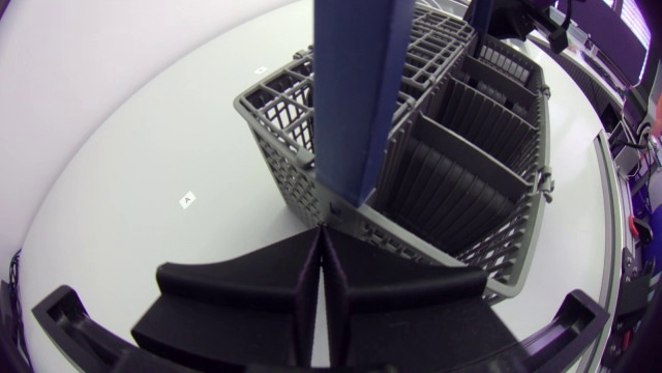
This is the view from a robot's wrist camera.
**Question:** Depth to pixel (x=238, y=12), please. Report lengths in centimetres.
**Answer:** About 50.5cm from the camera.

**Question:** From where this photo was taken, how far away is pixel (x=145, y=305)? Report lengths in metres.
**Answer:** About 0.149m from the camera.

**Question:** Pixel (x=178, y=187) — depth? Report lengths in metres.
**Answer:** 0.226m from the camera.

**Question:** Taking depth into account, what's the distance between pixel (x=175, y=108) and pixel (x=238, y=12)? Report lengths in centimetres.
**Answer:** Around 37.7cm, point to point.

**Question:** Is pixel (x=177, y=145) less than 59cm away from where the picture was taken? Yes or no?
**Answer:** yes

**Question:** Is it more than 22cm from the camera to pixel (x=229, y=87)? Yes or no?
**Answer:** yes

